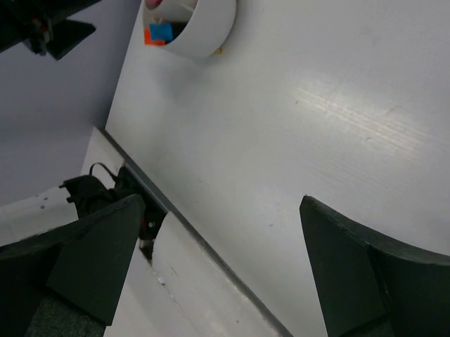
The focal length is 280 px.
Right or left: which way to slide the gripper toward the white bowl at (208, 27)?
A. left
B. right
A
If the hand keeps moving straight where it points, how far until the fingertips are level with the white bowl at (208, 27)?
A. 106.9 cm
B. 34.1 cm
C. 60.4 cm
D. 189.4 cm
B
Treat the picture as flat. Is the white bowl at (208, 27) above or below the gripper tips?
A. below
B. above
B
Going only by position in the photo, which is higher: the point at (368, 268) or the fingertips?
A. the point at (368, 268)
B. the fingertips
B
